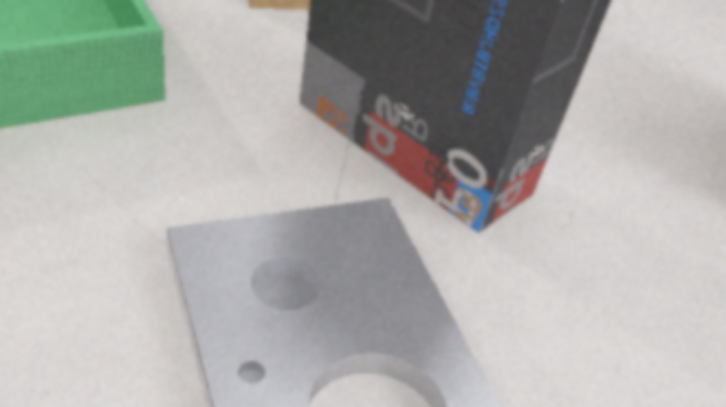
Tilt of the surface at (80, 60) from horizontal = 90 degrees
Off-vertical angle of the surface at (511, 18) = 0 degrees
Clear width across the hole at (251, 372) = 0.7 centimeters
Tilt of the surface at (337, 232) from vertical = 90 degrees
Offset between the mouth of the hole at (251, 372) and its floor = 0.4 centimeters
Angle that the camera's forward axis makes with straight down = 49 degrees
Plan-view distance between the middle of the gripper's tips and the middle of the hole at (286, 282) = 8.4 centimeters
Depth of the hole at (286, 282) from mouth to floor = 0.7 centimeters
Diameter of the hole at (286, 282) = 2.0 centimeters
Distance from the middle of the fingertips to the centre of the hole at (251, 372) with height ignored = 5.5 centimeters
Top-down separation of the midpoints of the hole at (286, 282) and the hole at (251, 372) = 3.1 centimeters
